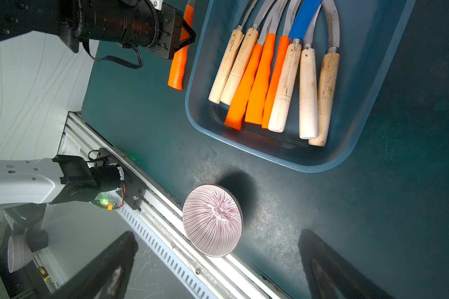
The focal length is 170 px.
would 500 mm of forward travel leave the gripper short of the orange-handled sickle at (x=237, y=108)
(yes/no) No
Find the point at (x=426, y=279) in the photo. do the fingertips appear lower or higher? Higher
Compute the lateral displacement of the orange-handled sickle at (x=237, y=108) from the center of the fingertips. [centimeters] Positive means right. +4.3
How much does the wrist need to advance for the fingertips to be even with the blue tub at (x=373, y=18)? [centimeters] 23.2
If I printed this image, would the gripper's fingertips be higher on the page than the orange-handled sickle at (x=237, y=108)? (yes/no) No
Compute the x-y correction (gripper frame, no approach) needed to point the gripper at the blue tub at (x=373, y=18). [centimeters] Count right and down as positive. +22.8, -13.3
